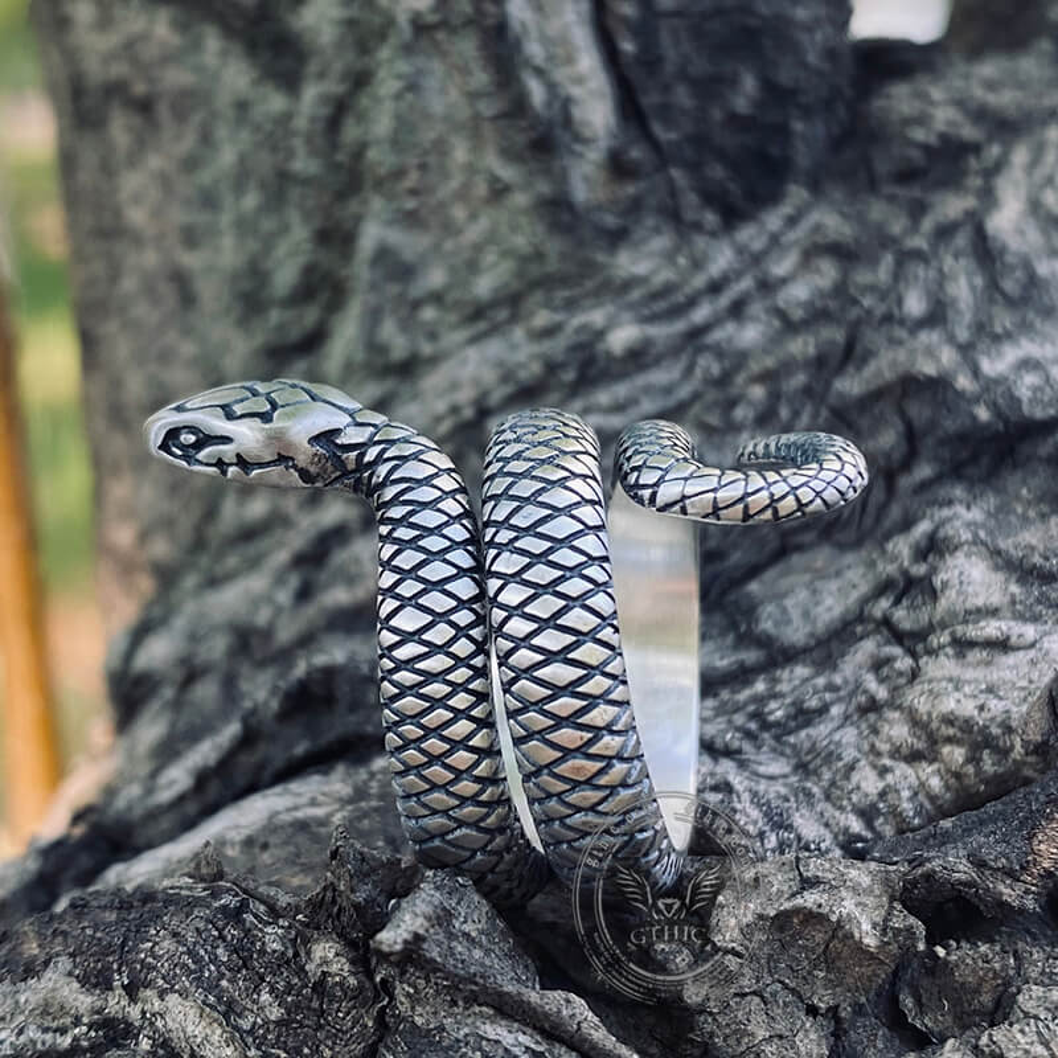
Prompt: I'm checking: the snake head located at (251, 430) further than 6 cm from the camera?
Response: yep

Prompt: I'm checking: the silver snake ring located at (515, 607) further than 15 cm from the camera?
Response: nope

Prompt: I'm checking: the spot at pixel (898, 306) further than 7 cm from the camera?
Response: yep

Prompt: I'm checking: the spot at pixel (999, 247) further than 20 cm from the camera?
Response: nope

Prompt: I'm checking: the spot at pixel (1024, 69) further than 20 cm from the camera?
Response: nope

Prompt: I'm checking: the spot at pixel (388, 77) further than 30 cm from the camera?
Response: nope

